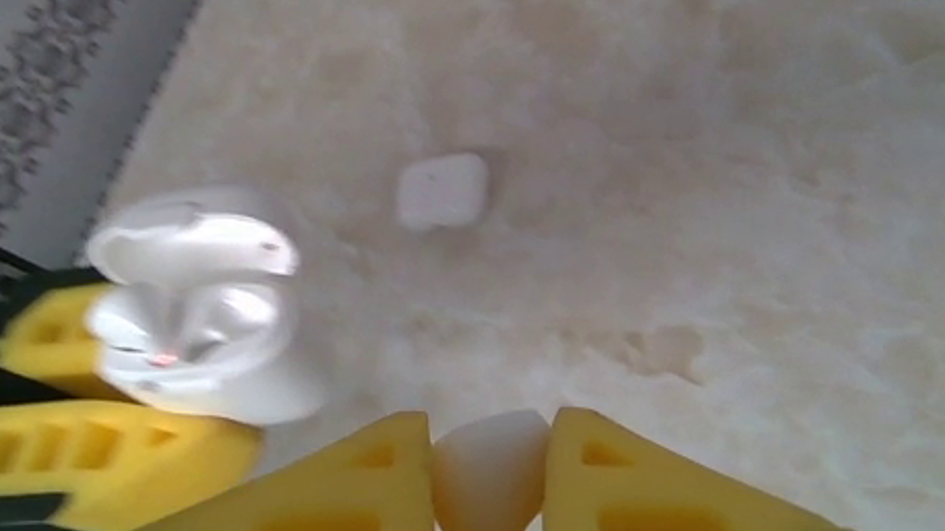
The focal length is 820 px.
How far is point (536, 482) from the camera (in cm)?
9.0
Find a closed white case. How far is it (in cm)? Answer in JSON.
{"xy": [443, 191], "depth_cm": 48.4}
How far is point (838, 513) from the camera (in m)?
0.328
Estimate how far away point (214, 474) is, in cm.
16.7
